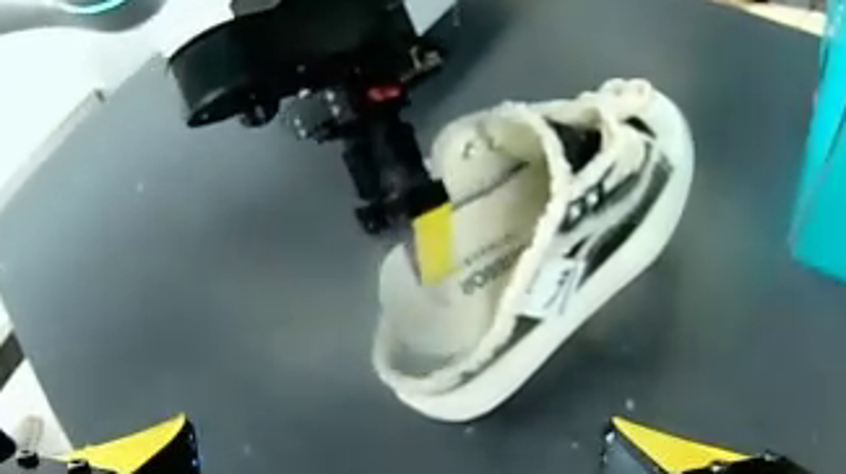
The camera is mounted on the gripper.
Q1. Tell me the width of the shoe seen at (571, 191) in the real world.
[A] 0.270 metres
[B] 0.028 metres
[C] 0.126 metres
[D] 0.059 metres
A1. C

